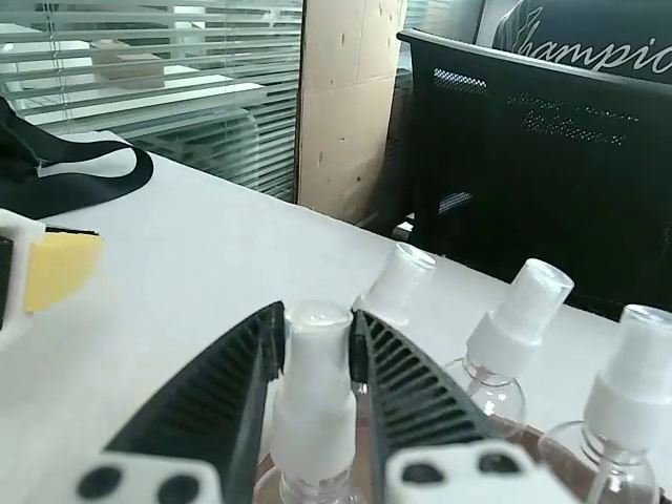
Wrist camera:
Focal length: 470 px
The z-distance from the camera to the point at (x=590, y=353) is 381mm.
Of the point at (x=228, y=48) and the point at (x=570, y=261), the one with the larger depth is the point at (x=228, y=48).
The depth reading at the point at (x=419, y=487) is 73mm.
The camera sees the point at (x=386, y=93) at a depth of 1347mm.
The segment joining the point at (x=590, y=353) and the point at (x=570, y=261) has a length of 198mm.
